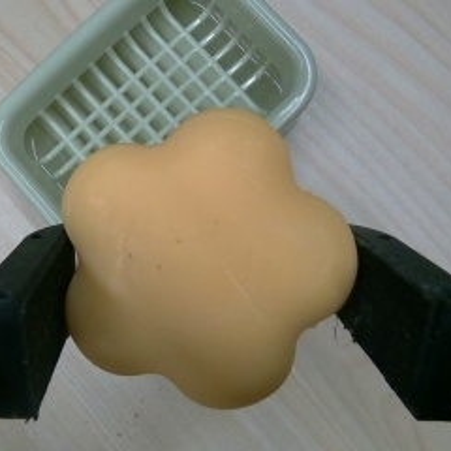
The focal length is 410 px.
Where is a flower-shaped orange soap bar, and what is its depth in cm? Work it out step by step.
Location: (217, 254)
Opposite edges: (108, 147), (283, 378)
Size in the image = √((283 − 108)² + (378 − 147)²) = 290 px
Real size ≈ 5.3 cm
Distance from the camera = focal length × real size ÷ size in the image = 410 × 5.3 ÷ 290 = 7.5 cm
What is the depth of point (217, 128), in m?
0.073
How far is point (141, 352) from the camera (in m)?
0.075
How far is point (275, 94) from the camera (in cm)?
18.3
